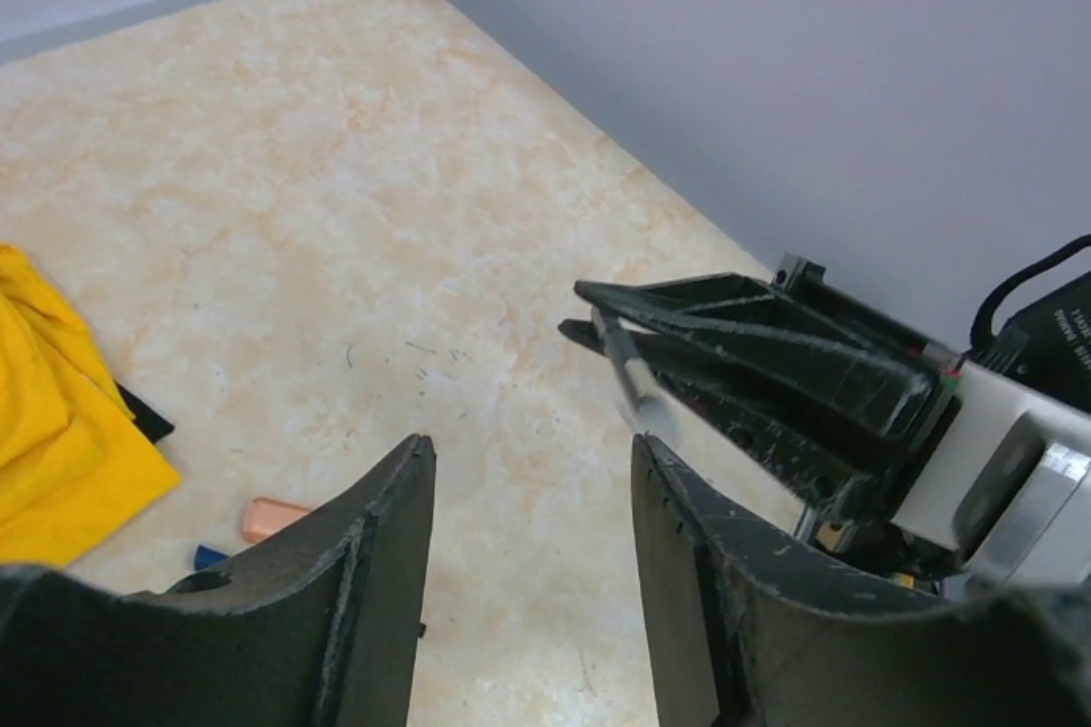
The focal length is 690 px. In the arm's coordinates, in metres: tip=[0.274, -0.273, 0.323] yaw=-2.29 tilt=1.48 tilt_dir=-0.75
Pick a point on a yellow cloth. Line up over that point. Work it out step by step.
Yellow cloth: pixel (7, 467)
Spot straight below the gripper: (350, 684)
Offset right in the picture: about -0.193 m
Offset up in the picture: about 0.084 m
Picture right, in the arm's axes = (cos(yaw), sin(yaw)) = (cos(-2.29), sin(-2.29)) = (-0.659, -0.752)
Picture up, in the arm's axes = (-sin(yaw), cos(yaw)) = (0.752, -0.659)
Move = offset right * picture right + offset up * picture up = -0.193 * (-0.659, -0.752) + 0.084 * (0.752, -0.659) = (0.190, 0.090) m
Goal = tip + move = (0.274, -0.273) + (0.190, 0.090) = (0.464, -0.183) m
Distance to move = sqrt(0.190^2 + 0.090^2) = 0.210 m
Lined up before moving (within 0.02 m)? 0.210 >= 0.02, so no
